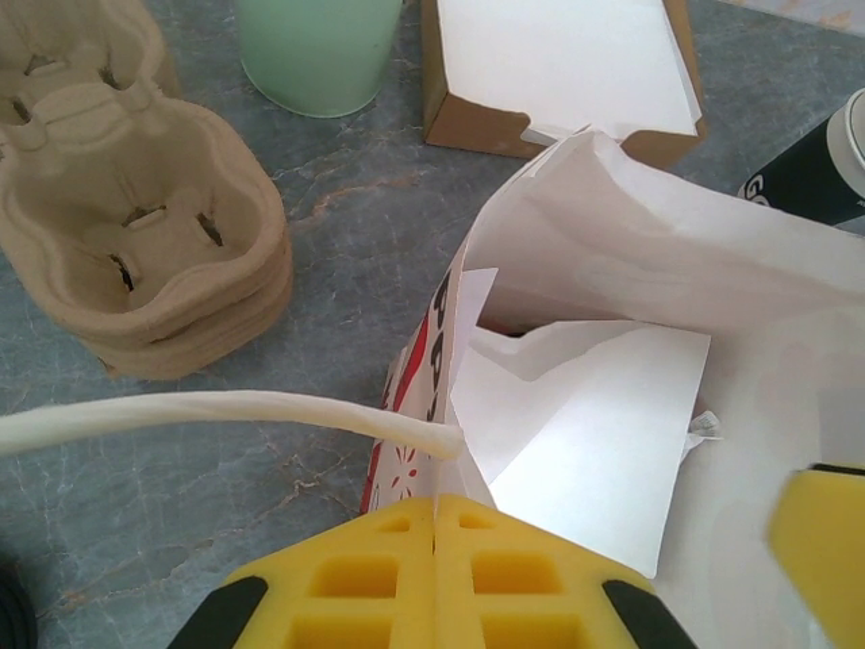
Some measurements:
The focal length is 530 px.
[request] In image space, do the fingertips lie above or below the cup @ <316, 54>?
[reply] below
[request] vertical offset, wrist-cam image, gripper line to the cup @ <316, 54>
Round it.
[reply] up: 8 cm
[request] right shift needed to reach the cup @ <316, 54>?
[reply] no
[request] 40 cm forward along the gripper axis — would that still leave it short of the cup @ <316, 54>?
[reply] no
